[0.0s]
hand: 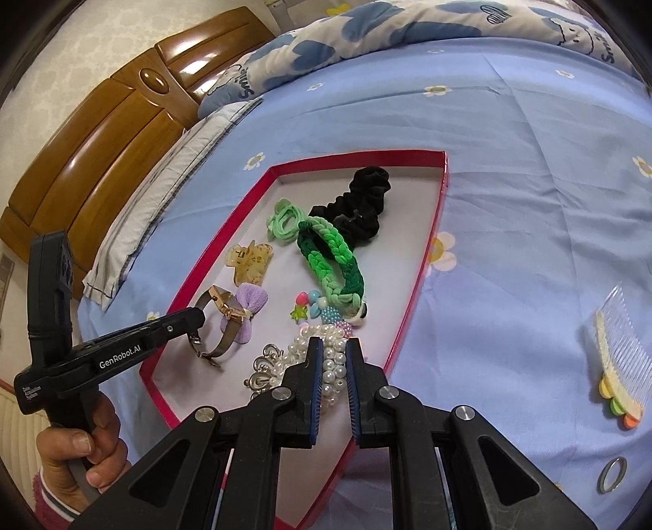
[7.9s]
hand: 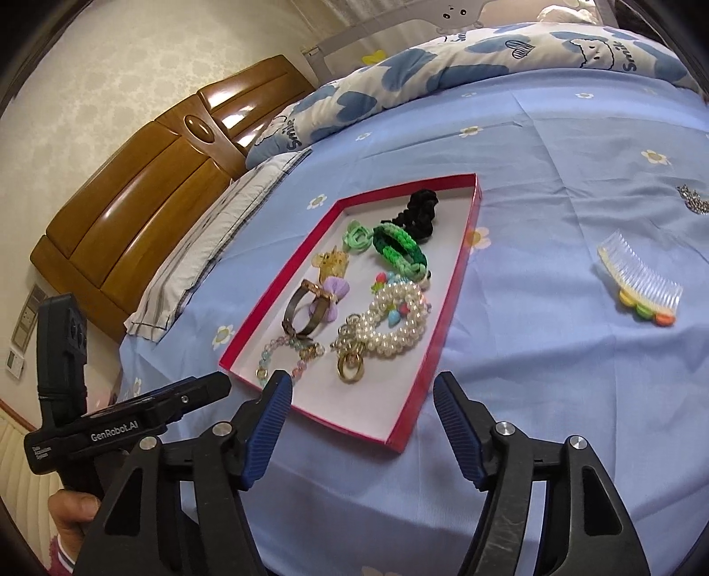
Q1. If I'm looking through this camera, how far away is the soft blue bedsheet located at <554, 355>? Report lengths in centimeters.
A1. 13.7cm

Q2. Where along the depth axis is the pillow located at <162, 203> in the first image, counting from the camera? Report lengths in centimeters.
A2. 49.0cm

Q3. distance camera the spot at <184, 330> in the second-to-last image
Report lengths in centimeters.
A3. 17.6cm

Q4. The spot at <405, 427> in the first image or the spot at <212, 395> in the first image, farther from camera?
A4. the spot at <212, 395> in the first image

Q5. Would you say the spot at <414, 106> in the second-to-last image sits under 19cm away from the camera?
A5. no

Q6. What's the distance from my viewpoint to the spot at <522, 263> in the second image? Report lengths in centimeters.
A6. 19.6cm

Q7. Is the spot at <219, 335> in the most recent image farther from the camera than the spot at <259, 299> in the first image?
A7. yes

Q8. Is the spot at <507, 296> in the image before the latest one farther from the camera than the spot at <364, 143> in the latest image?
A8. no

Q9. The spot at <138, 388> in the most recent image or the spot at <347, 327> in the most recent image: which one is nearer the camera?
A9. the spot at <347, 327> in the most recent image

